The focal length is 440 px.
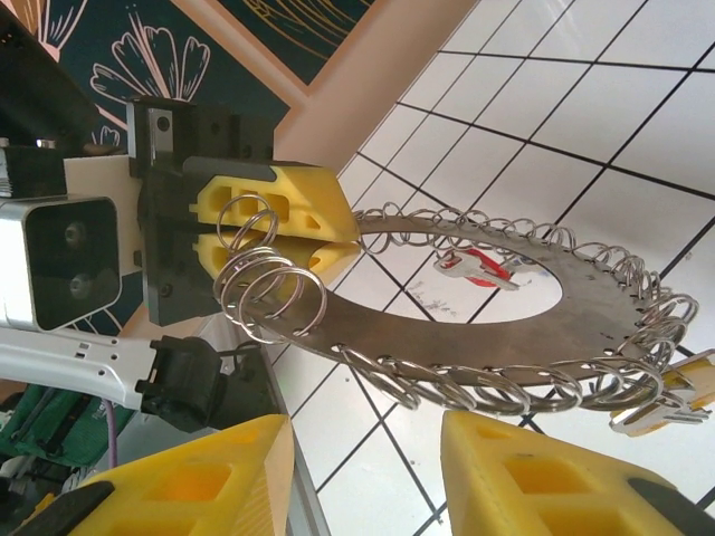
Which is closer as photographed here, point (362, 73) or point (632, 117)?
point (632, 117)

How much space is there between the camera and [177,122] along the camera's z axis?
19.4 centimetres

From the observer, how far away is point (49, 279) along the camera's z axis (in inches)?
5.53

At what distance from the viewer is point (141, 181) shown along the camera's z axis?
0.650ft

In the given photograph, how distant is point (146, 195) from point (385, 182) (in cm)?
44.7

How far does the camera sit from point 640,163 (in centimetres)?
35.2

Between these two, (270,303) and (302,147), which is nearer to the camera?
(270,303)

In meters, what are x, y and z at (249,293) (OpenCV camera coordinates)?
(-0.028, 0.005, 0.117)

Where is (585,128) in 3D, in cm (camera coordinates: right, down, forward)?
(21.3, -13.4, 40.8)

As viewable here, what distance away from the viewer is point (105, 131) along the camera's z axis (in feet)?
2.049

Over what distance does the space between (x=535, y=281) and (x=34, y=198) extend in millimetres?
341

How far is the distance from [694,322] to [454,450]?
274 mm

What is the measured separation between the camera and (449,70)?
24.93 inches

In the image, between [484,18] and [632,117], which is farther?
[484,18]

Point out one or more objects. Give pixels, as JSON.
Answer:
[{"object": "keyring", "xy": [447, 335]}]

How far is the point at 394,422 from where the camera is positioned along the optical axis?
39.8 cm

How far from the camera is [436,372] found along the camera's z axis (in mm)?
99

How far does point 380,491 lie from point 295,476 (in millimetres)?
119
